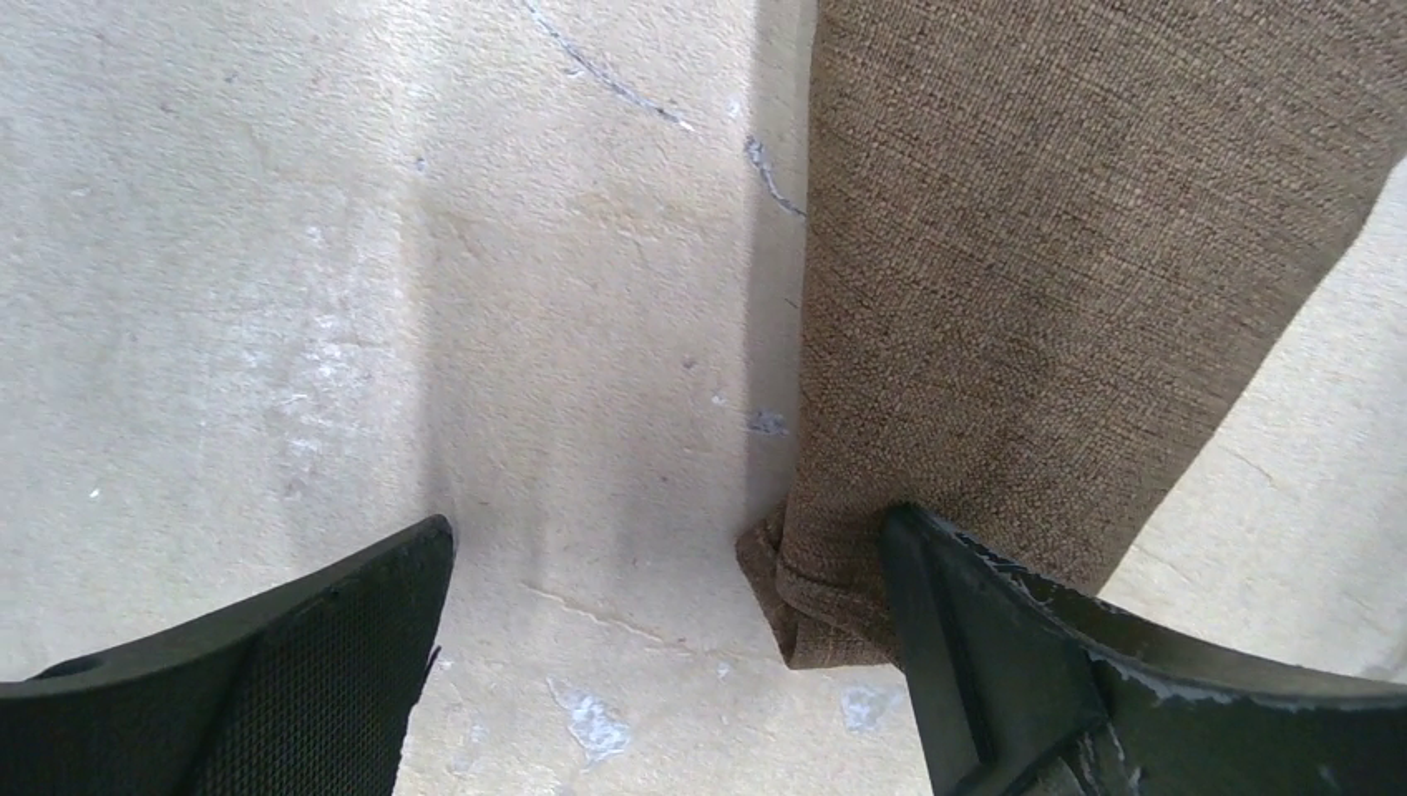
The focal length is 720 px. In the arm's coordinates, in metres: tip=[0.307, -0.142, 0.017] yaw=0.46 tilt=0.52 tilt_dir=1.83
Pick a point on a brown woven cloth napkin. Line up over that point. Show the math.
Brown woven cloth napkin: at (1100, 165)
Spot straight below the gripper: (674, 506)
Gap right in the picture ≈ 0.085 m
Gap up in the picture ≈ 0.072 m
Picture right, in the arm's axes = (cos(yaw), sin(yaw)) = (cos(0.46), sin(0.46)) = (0.896, 0.444)
Picture up, in the arm's axes = (-sin(yaw), cos(yaw)) = (-0.444, 0.896)
Move = gap right * picture right + gap up * picture up = 0.085 * (0.896, 0.444) + 0.072 * (-0.444, 0.896) = (0.044, 0.102) m
Goal = tip + move = (0.307, -0.142) + (0.044, 0.102) = (0.351, -0.040) m
Distance to move = sqrt(0.044^2 + 0.102^2) = 0.111 m
Lined up already (within 0.02 m)? 0.111 >= 0.02, so no
